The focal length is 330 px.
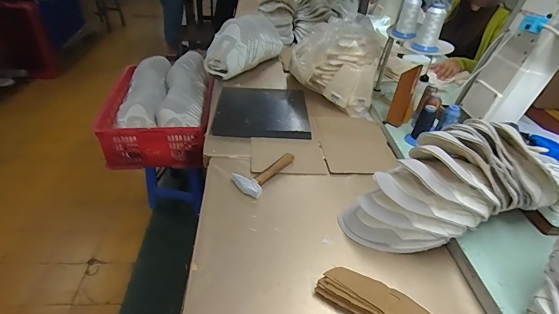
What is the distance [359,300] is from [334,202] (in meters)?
0.273

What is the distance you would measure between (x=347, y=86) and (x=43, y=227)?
61.00 inches

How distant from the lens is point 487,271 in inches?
24.51

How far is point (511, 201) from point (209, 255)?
605 millimetres

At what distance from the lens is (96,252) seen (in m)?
1.507

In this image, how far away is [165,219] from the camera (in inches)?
62.35

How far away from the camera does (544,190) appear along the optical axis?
653mm

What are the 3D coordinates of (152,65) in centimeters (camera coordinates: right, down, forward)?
(-58.0, -41.6, 149.8)

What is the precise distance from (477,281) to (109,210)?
164.1cm

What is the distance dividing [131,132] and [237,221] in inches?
26.51

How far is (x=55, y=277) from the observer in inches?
52.69

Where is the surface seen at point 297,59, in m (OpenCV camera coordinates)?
(0.064, -0.353, 1.218)

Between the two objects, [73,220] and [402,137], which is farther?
[73,220]

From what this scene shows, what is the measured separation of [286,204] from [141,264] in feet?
3.158

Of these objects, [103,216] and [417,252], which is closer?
[417,252]

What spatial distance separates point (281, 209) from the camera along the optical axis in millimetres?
754

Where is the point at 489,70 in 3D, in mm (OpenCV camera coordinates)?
(621, -256, 1021)

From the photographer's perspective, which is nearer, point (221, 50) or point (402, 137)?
point (402, 137)

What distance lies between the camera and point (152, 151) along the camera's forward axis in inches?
48.51

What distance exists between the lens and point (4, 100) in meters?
2.205

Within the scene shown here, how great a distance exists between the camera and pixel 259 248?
65.4 centimetres

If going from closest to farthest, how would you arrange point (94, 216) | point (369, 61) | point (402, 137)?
1. point (402, 137)
2. point (369, 61)
3. point (94, 216)

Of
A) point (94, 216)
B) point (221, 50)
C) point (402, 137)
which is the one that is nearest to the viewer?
point (402, 137)
